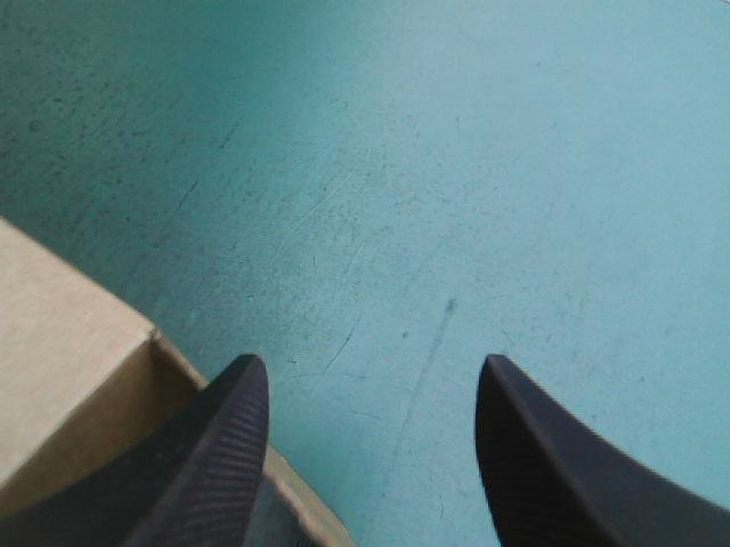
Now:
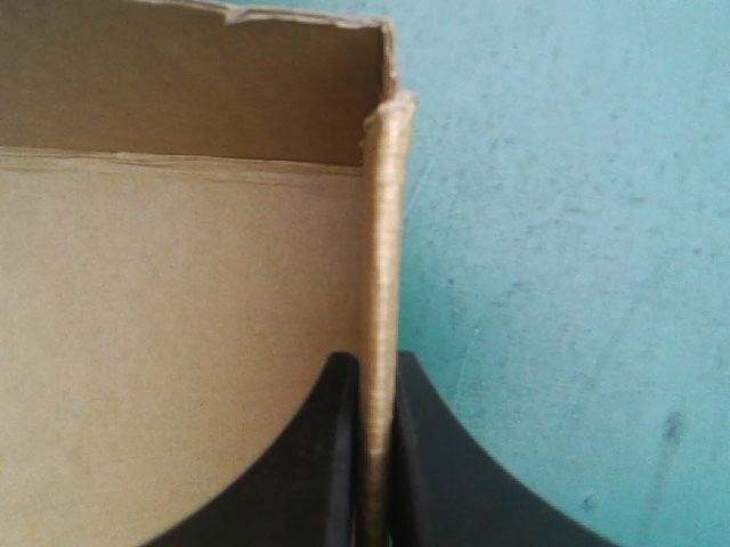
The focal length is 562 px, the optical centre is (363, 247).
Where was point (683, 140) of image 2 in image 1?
[463, 184]
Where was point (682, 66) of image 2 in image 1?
[465, 156]
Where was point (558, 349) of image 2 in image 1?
[400, 261]
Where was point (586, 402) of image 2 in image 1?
[410, 287]
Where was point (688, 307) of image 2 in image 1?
[460, 252]
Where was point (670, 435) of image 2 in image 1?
[449, 309]
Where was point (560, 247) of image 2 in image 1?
[407, 217]
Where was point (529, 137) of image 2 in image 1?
[399, 171]
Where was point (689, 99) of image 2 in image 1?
[467, 169]
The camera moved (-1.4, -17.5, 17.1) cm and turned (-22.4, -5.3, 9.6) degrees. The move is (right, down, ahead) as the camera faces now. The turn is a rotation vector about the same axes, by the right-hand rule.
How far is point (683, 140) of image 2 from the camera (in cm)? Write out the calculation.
Match in image 1: (463, 184)
Lens distortion: small
Without the rotation = (463, 184) rotated by (22.4, 5.3, -9.6) degrees = (502, -90)
Disparity in y = -90 − 140 = -230 px
Pixels from centre = -90 − 247 = -337 px
Depth = (focal length × move down − pixels from centre × move ahead) ÷ disparity = (562 × (-17.5) − (-337) × 17.1) ÷ (-230) = (-9835 − (-5762.7)) ÷ (-230) = -4072.3 ÷ (-230) = 17.7 cm
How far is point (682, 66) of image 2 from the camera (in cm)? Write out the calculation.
Match in image 1: (465, 156)
Lens distortion: small
Without the rotation = (465, 156) rotated by (22.4, 5.3, -9.6) degrees = (501, -128)
Disparity in y = -128 − 66 = -194 px
Pixels from centre = -128 − 247 = -375 px
Depth = (focal length × move down − pixels from centre × move ahead) ÷ disparity = (562 × (-17.5) − (-375) × 17.1) ÷ (-194) = (-9835 − (-6412.5)) ÷ (-194) = -3422.5 ÷ (-194) = 17.6 cm
